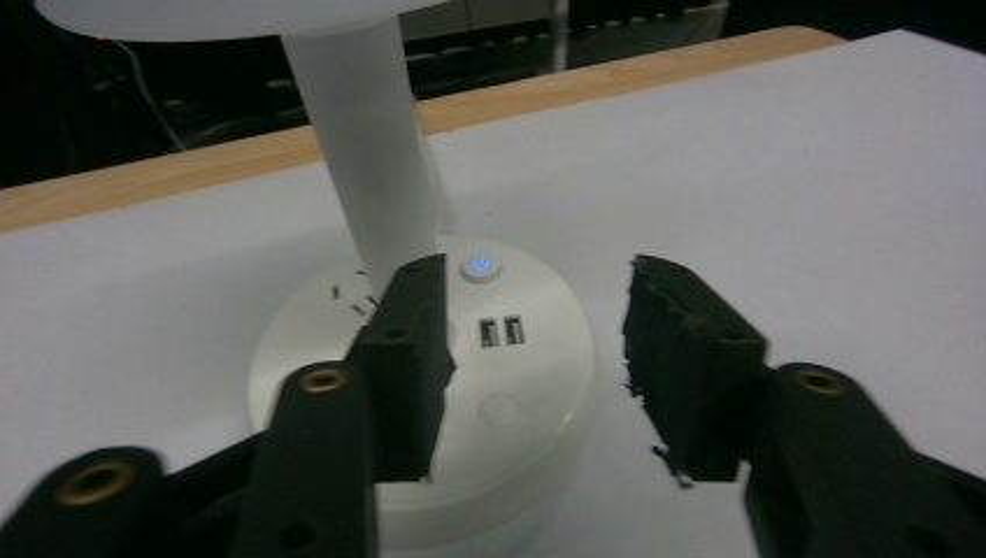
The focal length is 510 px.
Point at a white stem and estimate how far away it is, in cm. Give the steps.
Pixel: (363, 140)
Opposite edges: (328, 165), (423, 133)
Span in the image = sqrt((423 - 328)^2 + (165 - 133)^2) = 100 px
True span: about 2.3 cm
Depth = focal length * true span / span in the image = 510 * 2.3 / 100 = 11.7 cm
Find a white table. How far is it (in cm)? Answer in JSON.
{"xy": [817, 175], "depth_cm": 28.0}
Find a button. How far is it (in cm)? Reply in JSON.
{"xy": [482, 266], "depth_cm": 19.3}
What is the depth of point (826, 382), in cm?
7.1
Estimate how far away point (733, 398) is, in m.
0.07
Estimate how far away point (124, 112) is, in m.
1.50
